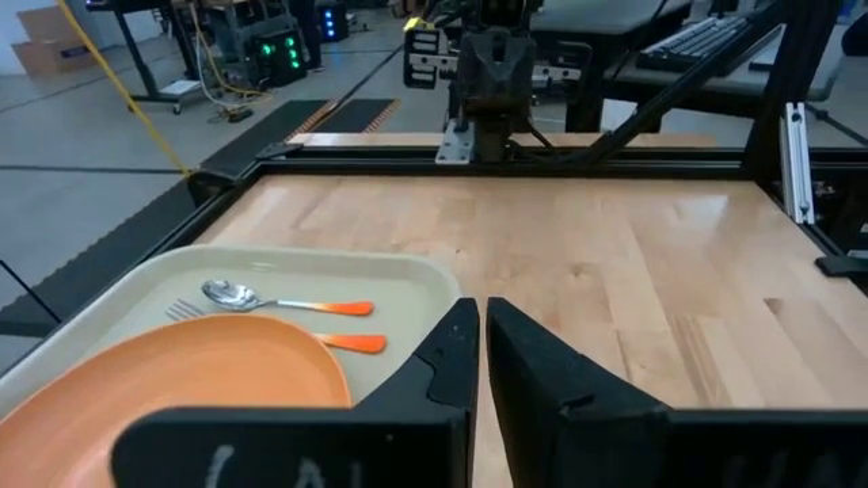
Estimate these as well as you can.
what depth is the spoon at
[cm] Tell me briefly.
Somewhere near 43.6 cm.
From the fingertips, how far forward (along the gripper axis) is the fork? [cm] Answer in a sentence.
It's 23.7 cm.
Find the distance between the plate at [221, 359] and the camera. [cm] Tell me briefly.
Roughly 36.6 cm.
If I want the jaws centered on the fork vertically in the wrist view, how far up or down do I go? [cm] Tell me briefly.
Just 15.5 cm down.
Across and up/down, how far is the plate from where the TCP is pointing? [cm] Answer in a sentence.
Shift 19.2 cm left and 15.8 cm down.
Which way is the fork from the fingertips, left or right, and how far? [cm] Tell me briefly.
7.7 cm left or so.
